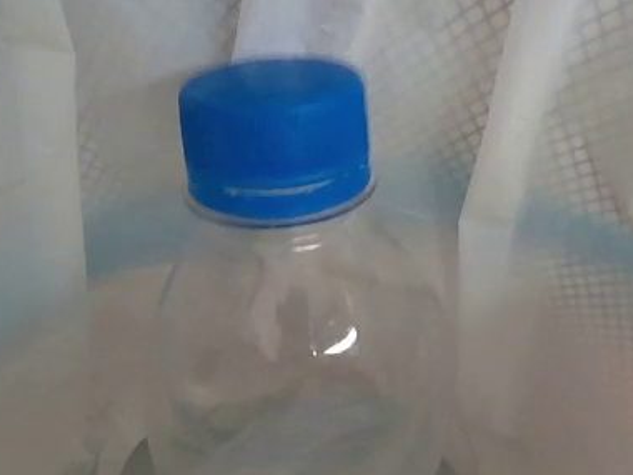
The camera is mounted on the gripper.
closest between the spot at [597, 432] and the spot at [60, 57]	the spot at [60, 57]
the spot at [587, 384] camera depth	15.8 cm
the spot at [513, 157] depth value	12.0 cm
